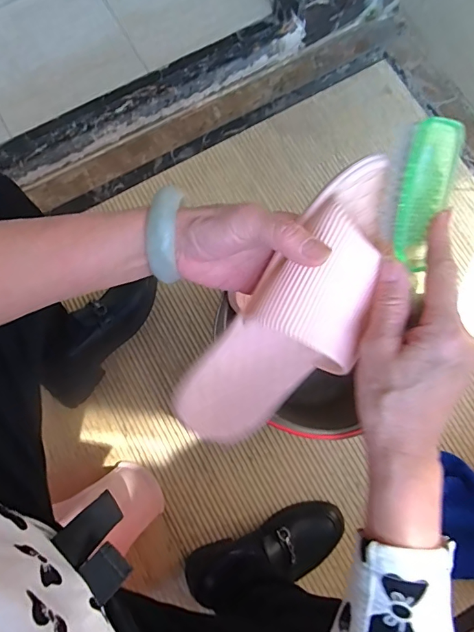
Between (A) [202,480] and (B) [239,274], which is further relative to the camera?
(A) [202,480]

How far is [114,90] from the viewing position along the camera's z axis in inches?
34.19

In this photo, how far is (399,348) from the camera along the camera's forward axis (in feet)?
0.852

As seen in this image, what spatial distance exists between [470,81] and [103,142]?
2.312 ft

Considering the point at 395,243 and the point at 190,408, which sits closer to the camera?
the point at 395,243

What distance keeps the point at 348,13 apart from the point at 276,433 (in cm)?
82.7

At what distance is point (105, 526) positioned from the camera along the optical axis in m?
0.391

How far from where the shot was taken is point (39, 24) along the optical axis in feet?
2.952

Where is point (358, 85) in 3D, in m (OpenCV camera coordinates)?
(0.232, -0.440, 0.830)

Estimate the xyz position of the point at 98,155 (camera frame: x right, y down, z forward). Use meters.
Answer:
(-0.270, -0.313, 0.851)

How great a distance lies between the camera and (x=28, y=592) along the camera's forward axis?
0.238 meters

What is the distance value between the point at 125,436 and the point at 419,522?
1.858ft

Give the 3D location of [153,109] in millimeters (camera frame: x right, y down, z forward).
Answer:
(-160, -394, 829)

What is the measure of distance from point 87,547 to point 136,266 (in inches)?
9.37

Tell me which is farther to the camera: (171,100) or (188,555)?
(171,100)

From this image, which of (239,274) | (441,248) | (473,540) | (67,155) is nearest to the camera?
(441,248)

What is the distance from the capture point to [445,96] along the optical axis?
862 mm

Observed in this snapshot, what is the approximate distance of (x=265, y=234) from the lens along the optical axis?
26.4 cm

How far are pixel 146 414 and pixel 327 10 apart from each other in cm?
81.5

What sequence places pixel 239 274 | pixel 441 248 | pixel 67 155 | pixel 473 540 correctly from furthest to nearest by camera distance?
1. pixel 67 155
2. pixel 473 540
3. pixel 239 274
4. pixel 441 248

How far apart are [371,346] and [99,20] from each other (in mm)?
952

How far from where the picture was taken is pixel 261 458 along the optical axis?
725mm

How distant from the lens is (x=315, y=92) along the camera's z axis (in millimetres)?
867
